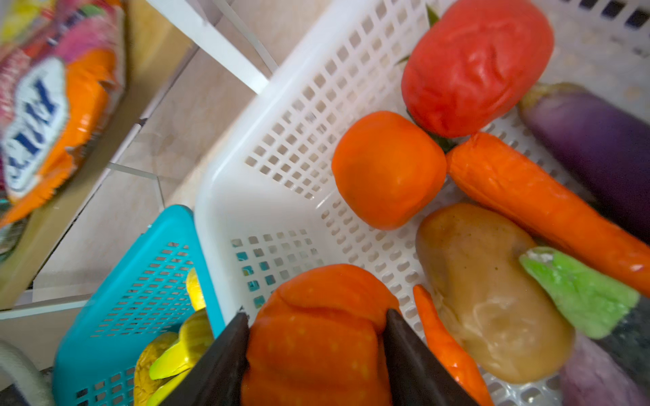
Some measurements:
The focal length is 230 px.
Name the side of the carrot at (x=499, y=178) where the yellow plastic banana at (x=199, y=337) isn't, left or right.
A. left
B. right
B. right
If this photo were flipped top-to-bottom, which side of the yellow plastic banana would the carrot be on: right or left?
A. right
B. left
A. right
